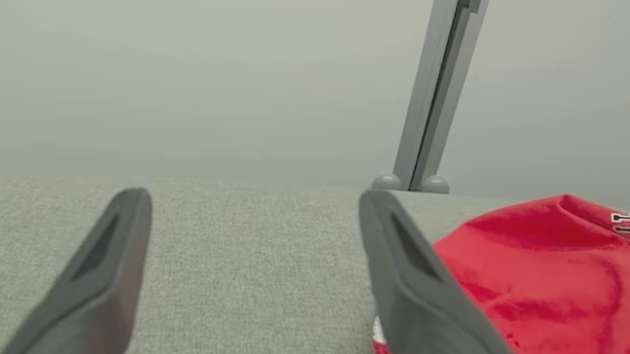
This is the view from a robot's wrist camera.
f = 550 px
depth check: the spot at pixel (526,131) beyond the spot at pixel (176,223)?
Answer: yes
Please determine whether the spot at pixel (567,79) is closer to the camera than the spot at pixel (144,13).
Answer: no
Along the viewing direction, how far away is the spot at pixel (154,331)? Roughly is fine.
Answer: 27 cm
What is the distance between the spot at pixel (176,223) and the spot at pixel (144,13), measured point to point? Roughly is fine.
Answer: 38 cm
